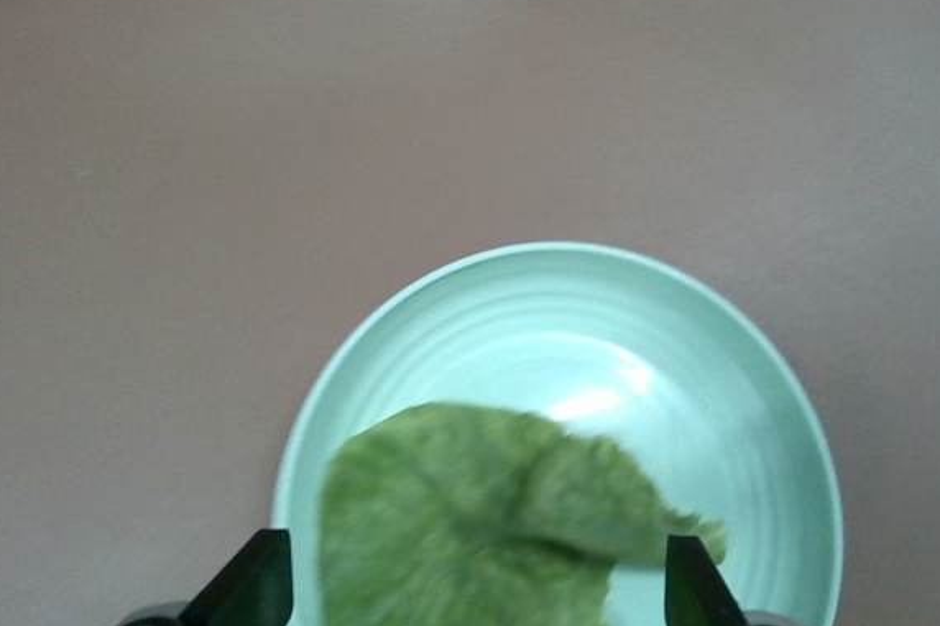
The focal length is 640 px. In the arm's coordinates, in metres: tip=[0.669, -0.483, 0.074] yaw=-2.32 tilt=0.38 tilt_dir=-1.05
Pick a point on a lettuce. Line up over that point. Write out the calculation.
Lettuce: pixel (480, 574)
Where the gripper would land: (470, 548)
Offset right in the image ≈ 0.004 m
Offset up in the image ≈ -0.009 m
Image right, in the arm's axes = (cos(yaw), sin(yaw)) = (cos(-2.32), sin(-2.32)) = (-0.681, -0.732)
Image up, in the arm's axes = (-sin(yaw), cos(yaw)) = (0.732, -0.681)
Move = offset right × image right + offset up × image up = 0.004 × (-0.681, -0.732) + (-0.009) × (0.732, -0.681) = (-0.009, 0.003) m
New position = tip + move = (0.669, -0.483) + (-0.009, 0.003) = (0.660, -0.480) m
Distance to move = √((-0.009)² + 0.003²) = 0.009 m
Lined up before moving (within 0.02 m)? 0.009 < 0.02, so yes
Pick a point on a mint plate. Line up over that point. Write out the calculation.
Mint plate: pixel (730, 368)
Where the gripper would land: (470, 548)
Offset right in the image ≈ 0.101 m
Offset up in the image ≈ 0.065 m
Image right, in the arm's axes = (cos(yaw), sin(yaw)) = (cos(-2.32), sin(-2.32)) = (-0.681, -0.732)
Image up, in the arm's axes = (-sin(yaw), cos(yaw)) = (0.732, -0.681)
Move = offset right × image right + offset up × image up = 0.101 × (-0.681, -0.732) + 0.065 × (0.732, -0.681) = (-0.021, -0.118) m
New position = tip + move = (0.669, -0.483) + (-0.021, -0.118) = (0.648, -0.601) m
Distance to move = √((-0.021)² + (-0.118)²) = 0.120 m
Lined up before moving (within 0.02 m)? 0.120 ≥ 0.02, so no
